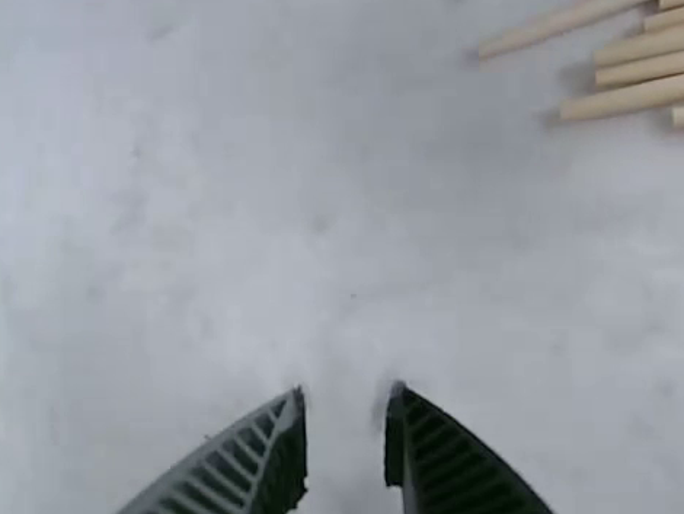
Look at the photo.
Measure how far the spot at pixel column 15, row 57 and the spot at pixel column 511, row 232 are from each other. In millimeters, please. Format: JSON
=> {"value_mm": 180}
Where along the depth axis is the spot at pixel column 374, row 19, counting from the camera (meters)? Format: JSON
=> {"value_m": 0.192}
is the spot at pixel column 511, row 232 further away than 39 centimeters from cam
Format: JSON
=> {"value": false}
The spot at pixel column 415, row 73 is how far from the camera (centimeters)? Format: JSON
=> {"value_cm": 18.3}
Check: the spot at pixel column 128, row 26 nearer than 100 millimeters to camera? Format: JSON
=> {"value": false}
